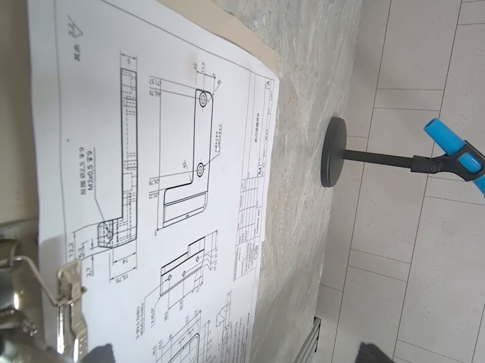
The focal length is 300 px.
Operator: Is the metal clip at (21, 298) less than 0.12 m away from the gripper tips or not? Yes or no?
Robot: yes
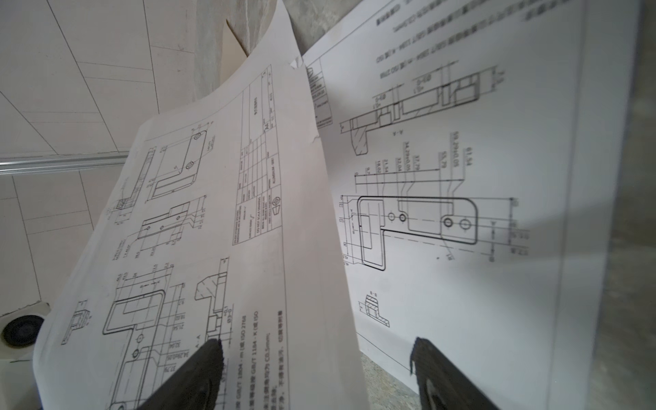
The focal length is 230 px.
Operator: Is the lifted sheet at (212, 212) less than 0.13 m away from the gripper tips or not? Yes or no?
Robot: yes
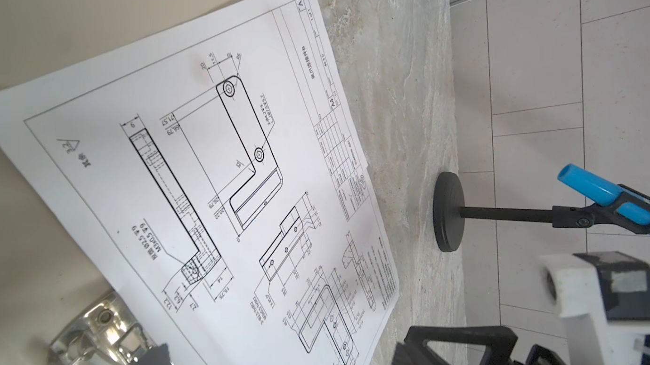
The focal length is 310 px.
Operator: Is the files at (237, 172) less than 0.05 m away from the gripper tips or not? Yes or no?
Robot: no
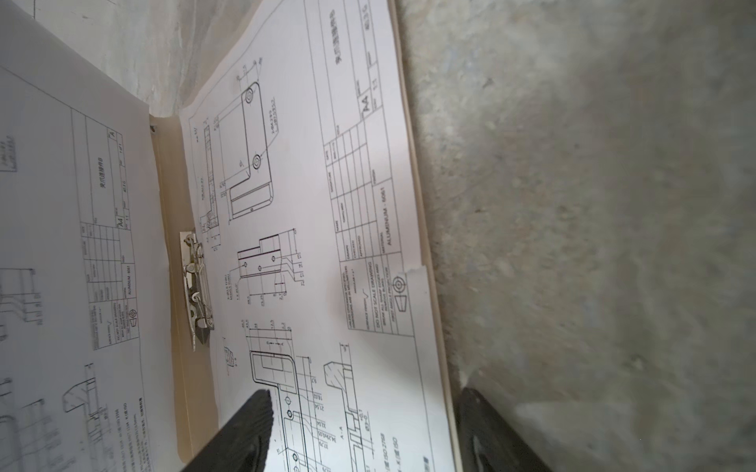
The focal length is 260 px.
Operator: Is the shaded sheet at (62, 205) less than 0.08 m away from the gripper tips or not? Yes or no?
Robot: no
